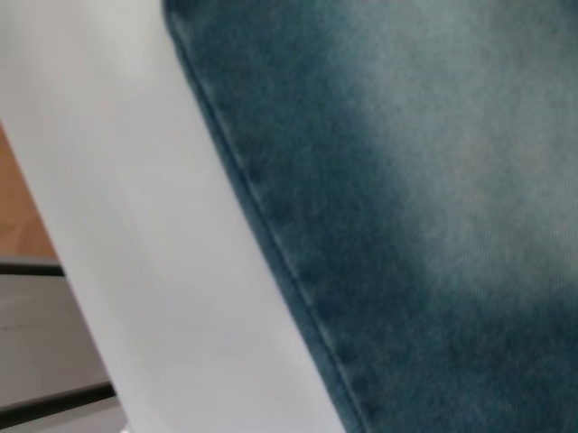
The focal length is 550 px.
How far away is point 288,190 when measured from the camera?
22.7 cm

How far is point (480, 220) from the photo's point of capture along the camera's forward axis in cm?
20.0

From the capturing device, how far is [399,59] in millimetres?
216

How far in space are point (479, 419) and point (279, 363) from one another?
7.8 cm

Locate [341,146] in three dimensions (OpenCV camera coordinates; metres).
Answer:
(0.019, -0.029, 0.221)

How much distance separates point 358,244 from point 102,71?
155mm

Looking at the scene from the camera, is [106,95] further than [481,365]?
Yes

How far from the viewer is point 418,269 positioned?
20.6cm

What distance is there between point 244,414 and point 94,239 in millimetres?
108

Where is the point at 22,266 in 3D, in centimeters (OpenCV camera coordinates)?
(-29.9, 5.4, 60.7)

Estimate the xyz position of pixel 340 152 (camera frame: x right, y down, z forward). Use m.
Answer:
(0.019, -0.026, 0.221)

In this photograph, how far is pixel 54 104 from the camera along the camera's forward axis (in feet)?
0.911

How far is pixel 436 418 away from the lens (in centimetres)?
19.7

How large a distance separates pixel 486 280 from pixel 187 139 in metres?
0.141

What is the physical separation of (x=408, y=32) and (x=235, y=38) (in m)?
0.075

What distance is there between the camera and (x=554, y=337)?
0.188 metres

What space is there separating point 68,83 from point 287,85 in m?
0.120

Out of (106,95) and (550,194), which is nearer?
(550,194)

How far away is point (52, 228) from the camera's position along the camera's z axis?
27.0 centimetres

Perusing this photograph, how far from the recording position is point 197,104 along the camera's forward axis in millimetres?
249
